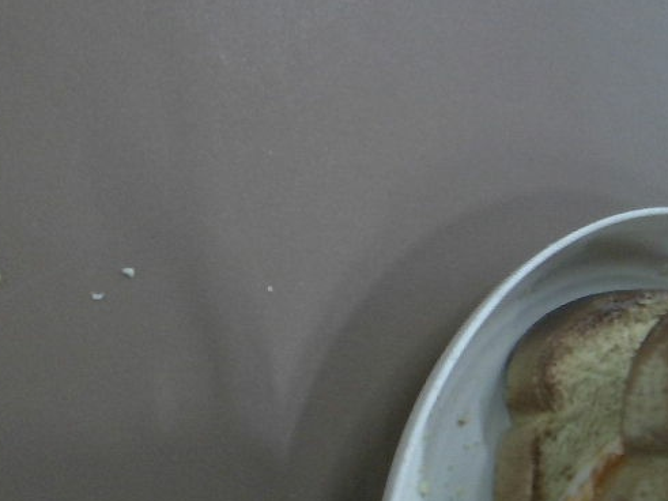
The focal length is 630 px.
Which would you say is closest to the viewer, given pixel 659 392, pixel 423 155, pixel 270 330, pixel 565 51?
pixel 659 392

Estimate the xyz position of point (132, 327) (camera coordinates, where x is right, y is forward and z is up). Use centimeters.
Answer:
(-4.8, 15.2, -1.8)

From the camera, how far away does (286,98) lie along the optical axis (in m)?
0.172

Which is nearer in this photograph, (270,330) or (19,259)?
(19,259)

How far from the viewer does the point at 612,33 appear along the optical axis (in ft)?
0.723

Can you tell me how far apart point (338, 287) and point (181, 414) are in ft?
0.169

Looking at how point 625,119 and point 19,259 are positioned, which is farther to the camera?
point 625,119

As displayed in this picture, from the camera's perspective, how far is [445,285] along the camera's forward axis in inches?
7.29

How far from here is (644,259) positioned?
0.199 metres

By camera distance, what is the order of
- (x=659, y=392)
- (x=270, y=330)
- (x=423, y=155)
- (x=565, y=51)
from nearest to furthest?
(x=659, y=392)
(x=270, y=330)
(x=423, y=155)
(x=565, y=51)

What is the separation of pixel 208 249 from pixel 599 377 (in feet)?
0.367

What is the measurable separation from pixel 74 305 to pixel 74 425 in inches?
1.07

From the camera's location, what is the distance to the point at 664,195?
0.222 metres

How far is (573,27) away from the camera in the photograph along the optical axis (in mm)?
214

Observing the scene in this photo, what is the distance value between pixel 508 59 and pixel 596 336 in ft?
0.296

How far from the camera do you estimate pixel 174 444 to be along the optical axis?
0.153 m

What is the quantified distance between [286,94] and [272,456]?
9.5 centimetres

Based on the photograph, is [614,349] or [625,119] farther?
[625,119]

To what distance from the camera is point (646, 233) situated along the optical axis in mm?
190

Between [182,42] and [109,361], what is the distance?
0.270 ft

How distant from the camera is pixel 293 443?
0.538 feet

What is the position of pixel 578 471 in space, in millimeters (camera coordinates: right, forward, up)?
(64, 167, -58)

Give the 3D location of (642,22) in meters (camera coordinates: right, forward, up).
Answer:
(0.111, 0.227, 0.082)
